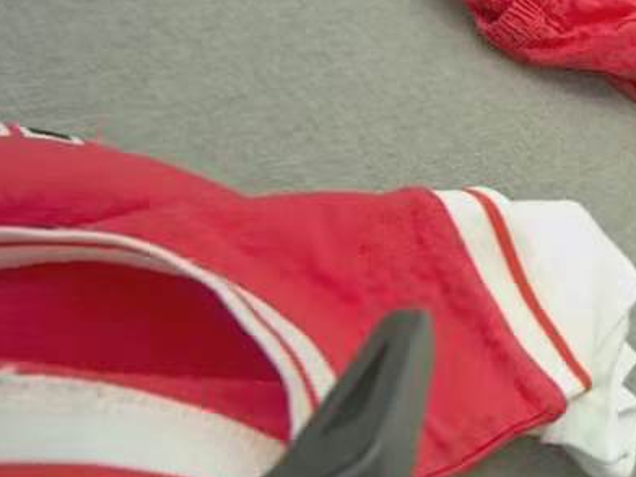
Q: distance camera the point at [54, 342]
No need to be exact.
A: About 160 millimeters
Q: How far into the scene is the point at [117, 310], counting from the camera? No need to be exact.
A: About 164 millimeters
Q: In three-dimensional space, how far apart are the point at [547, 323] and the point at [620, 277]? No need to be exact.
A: About 42 millimeters
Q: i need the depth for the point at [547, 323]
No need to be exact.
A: About 196 millimeters
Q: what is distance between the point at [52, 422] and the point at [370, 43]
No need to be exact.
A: About 239 millimeters
